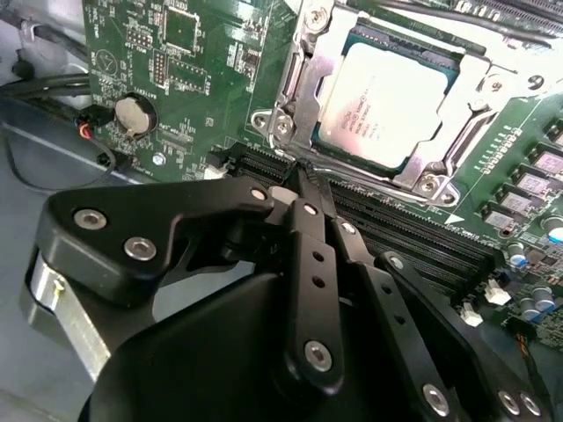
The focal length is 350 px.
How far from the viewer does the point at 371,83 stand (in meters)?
0.135

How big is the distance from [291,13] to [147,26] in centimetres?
6.9

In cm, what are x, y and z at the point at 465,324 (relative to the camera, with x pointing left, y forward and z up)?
(-5.5, 10.2, -3.4)

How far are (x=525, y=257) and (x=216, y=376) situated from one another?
0.532 feet

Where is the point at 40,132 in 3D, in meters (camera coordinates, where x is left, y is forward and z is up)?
(0.152, 0.218, 0.048)

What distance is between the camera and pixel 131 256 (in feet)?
0.232

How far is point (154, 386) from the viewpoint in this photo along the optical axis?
0.179ft

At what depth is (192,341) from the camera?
6.5 centimetres

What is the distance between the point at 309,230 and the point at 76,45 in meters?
0.179

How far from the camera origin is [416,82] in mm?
130

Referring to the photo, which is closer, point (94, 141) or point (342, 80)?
point (342, 80)

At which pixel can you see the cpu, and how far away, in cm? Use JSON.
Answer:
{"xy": [387, 102], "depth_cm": 13.7}

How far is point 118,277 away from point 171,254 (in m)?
0.012

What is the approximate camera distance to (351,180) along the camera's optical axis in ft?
0.558

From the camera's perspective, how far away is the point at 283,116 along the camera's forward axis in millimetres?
157

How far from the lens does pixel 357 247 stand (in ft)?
0.391

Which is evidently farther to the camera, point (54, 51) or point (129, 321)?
point (54, 51)

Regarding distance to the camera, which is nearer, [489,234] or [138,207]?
[138,207]
